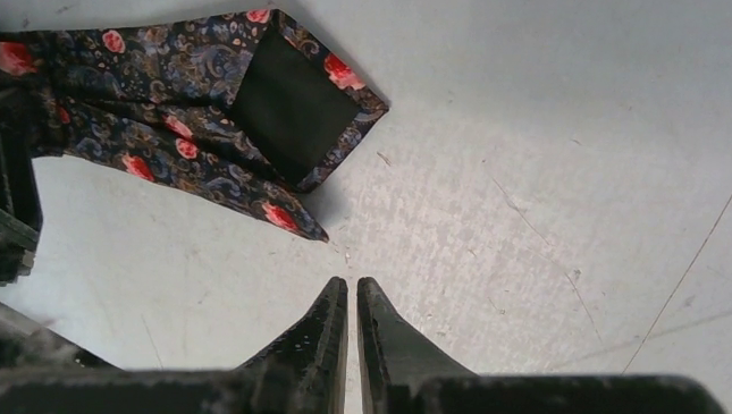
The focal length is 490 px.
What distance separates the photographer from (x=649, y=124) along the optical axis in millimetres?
162

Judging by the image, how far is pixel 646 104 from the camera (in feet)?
0.526

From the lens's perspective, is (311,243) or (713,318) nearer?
(713,318)

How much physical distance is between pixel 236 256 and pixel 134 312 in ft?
0.378

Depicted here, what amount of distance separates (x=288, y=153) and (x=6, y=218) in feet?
0.397

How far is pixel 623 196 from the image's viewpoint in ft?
0.574

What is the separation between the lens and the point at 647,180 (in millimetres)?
170

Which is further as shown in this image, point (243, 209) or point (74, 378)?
point (243, 209)

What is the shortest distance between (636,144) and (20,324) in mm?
456

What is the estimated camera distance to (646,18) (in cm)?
15.1

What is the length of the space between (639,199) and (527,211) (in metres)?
0.038

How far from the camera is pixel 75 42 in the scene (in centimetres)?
23.6

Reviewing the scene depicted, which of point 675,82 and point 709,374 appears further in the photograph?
point 709,374

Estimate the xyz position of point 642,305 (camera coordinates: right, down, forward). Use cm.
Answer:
(10.7, 3.8, 18.9)

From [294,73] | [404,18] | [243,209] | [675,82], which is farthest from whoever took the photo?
[243,209]

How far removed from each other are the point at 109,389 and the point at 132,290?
1.032 feet

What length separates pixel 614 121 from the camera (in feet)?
0.545

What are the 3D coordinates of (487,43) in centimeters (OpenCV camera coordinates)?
(4.1, -5.6, 17.1)

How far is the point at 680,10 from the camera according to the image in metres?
0.147

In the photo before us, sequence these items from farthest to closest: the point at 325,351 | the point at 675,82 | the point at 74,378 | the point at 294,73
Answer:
the point at 294,73
the point at 675,82
the point at 325,351
the point at 74,378

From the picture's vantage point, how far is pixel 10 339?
39.4 cm

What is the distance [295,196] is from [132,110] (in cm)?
9.4

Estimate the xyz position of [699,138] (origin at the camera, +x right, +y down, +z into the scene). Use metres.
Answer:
(0.106, -0.022, 0.159)
